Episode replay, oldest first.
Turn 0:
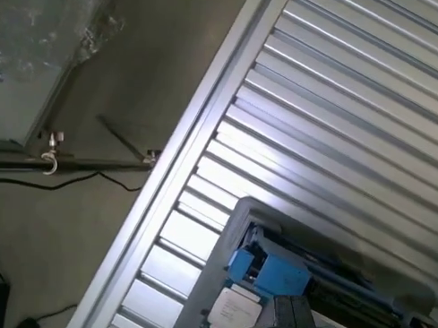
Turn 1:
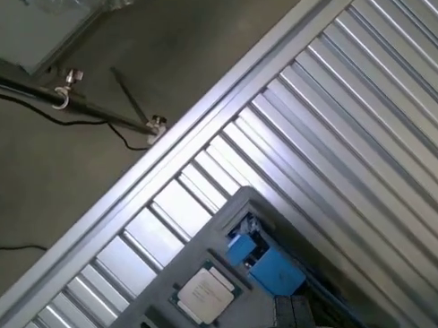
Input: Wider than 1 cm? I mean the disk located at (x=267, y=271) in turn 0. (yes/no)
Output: Yes
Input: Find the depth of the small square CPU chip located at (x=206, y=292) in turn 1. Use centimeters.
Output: The depth is 32.3 cm.
